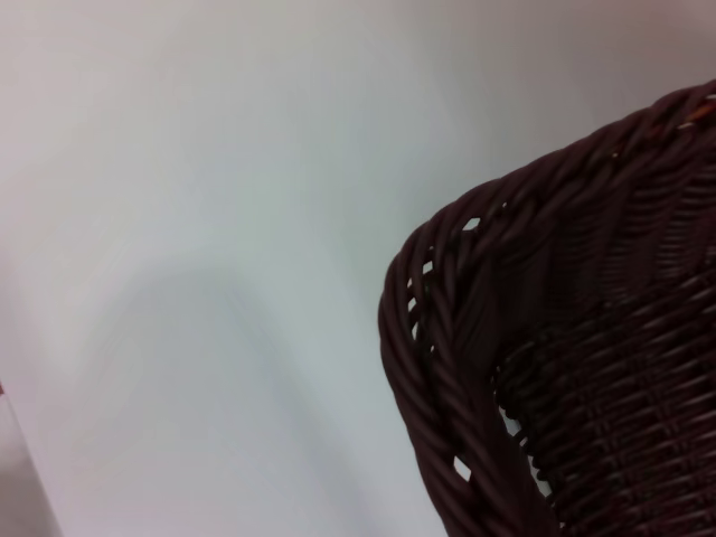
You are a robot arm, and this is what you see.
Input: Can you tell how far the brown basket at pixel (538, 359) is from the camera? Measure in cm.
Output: 25.0 centimetres.
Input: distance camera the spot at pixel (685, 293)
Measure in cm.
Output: 24.7 centimetres.
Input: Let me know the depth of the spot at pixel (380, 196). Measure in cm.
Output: 27.9 centimetres.
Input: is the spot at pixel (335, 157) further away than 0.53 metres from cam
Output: No.
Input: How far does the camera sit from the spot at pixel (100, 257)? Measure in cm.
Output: 30.4 centimetres.
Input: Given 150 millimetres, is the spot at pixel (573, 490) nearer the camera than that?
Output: No.
